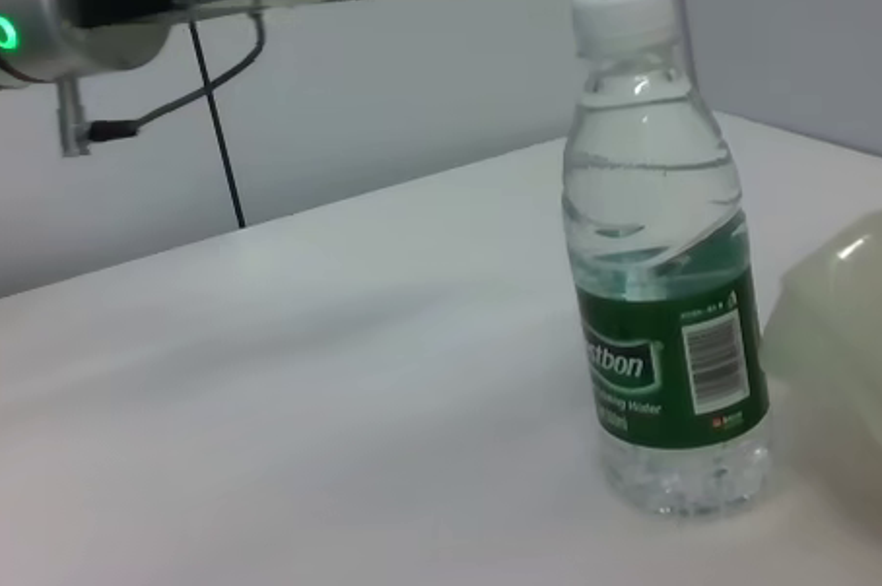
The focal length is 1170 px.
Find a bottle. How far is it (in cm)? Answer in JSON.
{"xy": [663, 280], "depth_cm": 37.1}
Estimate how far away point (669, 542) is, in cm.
38.6
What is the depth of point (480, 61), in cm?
85.3
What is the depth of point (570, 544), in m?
0.394
